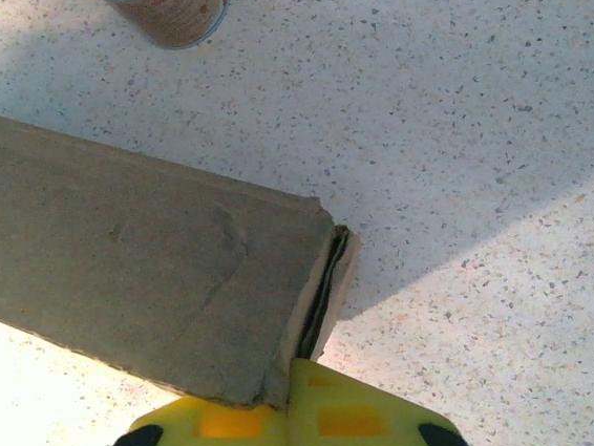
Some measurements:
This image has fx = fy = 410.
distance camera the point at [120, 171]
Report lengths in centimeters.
10.4
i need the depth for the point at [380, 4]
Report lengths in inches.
10.2
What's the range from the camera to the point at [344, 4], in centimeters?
26.4
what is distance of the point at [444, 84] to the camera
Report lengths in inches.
9.9
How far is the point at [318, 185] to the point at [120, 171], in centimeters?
16.7
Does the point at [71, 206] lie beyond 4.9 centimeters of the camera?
Yes.
